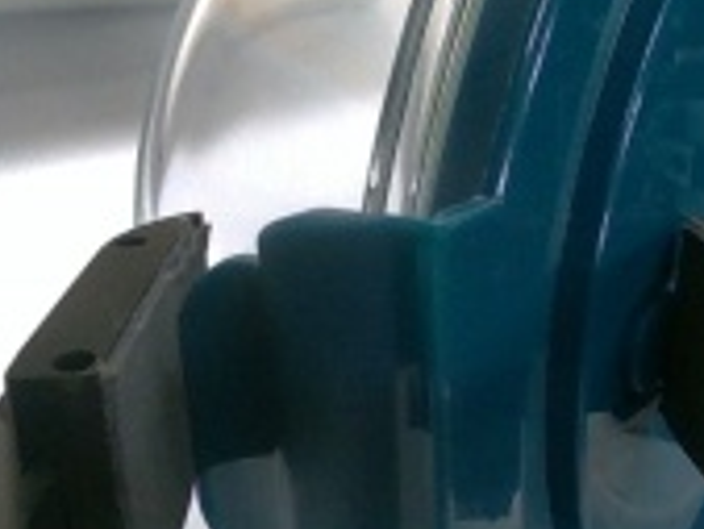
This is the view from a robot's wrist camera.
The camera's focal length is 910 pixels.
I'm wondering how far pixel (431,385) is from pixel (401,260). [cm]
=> About 1.2 centimeters.
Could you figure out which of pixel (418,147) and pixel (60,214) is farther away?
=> It would be pixel (60,214).
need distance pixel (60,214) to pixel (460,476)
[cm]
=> Roughly 18.6 centimeters.
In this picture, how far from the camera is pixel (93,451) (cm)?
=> Somewhere near 7.6 centimeters.
